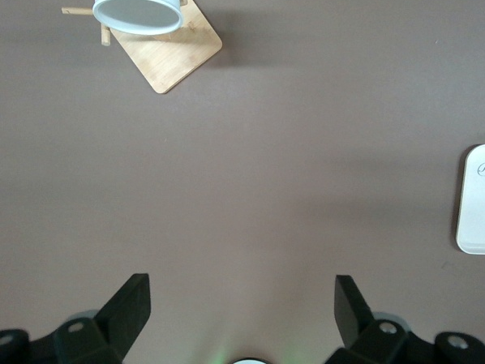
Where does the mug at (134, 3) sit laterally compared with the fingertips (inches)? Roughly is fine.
Probably 5 inches left.
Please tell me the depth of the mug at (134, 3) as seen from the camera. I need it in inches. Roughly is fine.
Maybe 14 inches.
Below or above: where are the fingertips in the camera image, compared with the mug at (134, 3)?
The fingertips appear below the mug at (134, 3) in the camera image.
